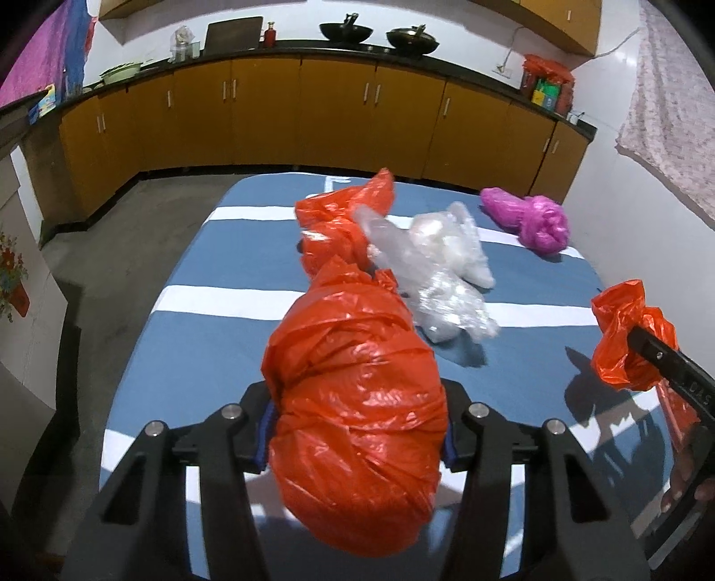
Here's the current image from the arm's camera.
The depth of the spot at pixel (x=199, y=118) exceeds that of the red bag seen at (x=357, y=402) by 1077mm.
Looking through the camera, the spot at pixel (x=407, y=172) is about 1515mm away.
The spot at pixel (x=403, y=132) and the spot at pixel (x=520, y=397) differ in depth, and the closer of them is the spot at pixel (x=520, y=397).
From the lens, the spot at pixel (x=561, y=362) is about 198mm away.
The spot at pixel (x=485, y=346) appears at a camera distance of 204mm.
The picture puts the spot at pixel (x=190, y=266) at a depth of 222mm.
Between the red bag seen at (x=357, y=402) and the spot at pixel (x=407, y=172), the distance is 1655mm.
